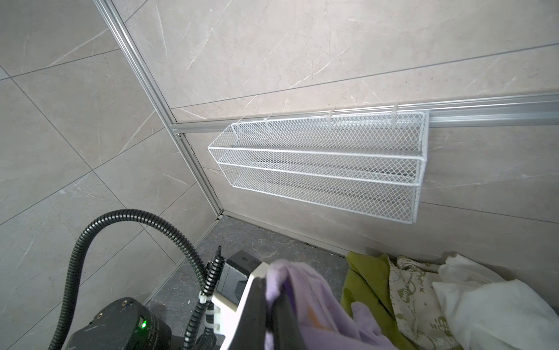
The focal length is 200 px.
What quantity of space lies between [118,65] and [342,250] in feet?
2.961

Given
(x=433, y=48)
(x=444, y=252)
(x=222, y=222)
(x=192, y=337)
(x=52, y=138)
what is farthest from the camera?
(x=222, y=222)

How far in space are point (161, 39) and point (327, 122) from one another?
0.511 m

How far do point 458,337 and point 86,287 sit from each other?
0.945 meters

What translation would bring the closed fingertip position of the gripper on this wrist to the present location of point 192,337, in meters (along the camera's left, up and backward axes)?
(0.063, -0.079, -0.073)

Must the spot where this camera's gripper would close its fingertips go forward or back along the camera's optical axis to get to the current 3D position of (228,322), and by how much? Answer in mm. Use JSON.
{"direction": "forward", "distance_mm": 59}

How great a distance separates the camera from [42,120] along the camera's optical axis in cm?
51.2

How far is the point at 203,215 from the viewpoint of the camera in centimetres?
93.0

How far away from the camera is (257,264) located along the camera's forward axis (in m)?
0.172

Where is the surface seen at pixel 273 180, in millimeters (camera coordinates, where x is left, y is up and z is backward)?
(-13, -13, -509)

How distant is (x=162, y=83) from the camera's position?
2.180ft

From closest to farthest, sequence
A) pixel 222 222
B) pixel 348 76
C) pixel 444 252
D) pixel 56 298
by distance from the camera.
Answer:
pixel 348 76
pixel 444 252
pixel 56 298
pixel 222 222

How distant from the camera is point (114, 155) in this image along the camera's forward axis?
64.0 cm

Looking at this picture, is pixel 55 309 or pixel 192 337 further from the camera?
pixel 55 309

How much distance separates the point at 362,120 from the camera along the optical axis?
35.4 cm

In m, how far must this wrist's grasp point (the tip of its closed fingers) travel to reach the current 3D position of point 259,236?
0.691

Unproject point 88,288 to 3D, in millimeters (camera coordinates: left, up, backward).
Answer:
(567, -336, -617)

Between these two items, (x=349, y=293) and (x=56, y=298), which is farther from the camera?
(x=56, y=298)

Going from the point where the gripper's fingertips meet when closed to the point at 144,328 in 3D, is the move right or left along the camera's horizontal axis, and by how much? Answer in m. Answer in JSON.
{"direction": "left", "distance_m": 0.114}

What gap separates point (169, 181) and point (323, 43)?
0.708 m

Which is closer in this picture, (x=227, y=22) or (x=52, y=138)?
(x=227, y=22)

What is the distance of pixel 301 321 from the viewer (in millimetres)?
81

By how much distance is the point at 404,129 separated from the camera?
0.325 m

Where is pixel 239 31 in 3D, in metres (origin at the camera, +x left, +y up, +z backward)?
(0.060, 0.279, -0.407)

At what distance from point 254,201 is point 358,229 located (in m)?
0.385

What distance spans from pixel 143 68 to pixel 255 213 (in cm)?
62.9

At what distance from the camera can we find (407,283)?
1.513 ft
